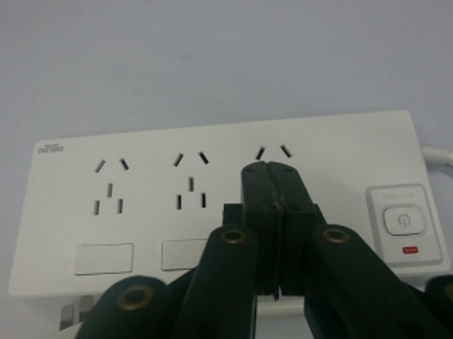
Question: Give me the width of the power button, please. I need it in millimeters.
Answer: 18 millimetres

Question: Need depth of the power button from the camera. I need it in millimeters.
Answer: 145 millimetres

